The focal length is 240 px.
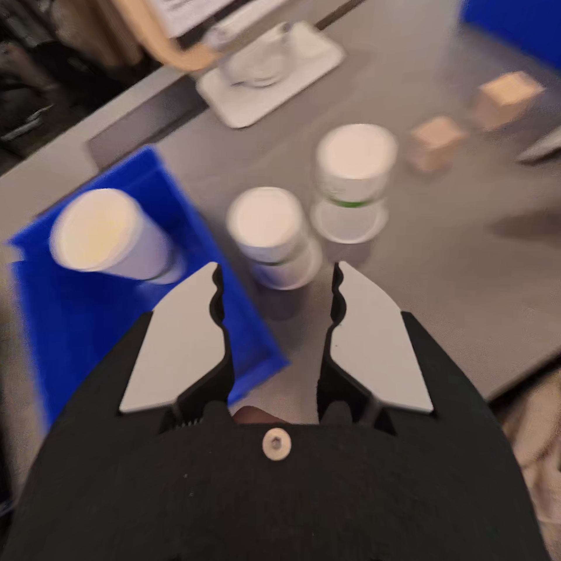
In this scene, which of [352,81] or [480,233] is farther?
[352,81]

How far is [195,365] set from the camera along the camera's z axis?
0.228 ft

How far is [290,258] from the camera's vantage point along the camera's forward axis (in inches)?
9.45

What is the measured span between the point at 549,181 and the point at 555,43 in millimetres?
191

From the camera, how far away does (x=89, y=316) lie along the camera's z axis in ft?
1.016

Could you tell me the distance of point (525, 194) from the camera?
0.282 m

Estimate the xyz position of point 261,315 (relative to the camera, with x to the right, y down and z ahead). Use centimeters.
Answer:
(-2.4, 4.5, 30.5)

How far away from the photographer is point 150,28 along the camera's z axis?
0.825 ft

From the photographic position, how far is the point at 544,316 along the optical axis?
0.246 m

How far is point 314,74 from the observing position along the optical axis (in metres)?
0.395

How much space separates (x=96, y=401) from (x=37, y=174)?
25.26 inches

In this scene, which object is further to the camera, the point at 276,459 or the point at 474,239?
the point at 474,239

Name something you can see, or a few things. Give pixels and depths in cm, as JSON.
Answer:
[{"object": "blue bin", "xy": [91, 318], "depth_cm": 31.0}]

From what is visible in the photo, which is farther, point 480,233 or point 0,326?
point 0,326

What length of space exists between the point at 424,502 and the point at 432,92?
482 millimetres

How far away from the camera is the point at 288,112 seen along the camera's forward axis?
0.389 meters

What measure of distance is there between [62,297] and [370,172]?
1.243 feet

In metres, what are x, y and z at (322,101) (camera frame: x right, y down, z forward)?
(0.068, -0.290, 0.382)
